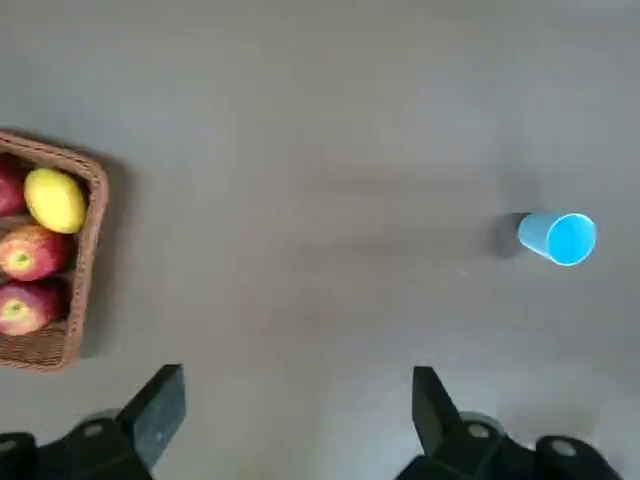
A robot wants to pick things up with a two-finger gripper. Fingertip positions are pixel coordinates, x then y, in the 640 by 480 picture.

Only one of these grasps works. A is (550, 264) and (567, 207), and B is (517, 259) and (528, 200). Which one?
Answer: A

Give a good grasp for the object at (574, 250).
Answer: [[542, 262], [564, 206]]

